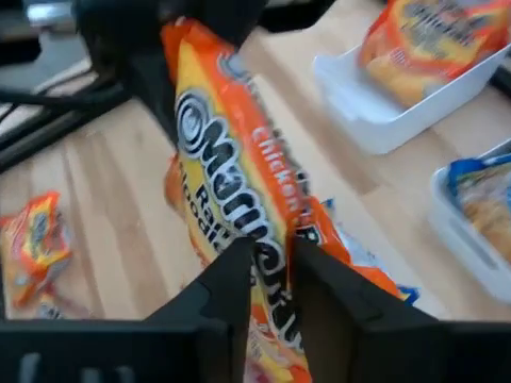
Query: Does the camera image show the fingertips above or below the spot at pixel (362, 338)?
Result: above
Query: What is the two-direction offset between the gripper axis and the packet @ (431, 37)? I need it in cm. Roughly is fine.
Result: 21 cm right, 9 cm up
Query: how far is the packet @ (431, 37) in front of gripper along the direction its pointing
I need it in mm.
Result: 327 mm
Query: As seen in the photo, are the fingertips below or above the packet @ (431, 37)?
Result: below
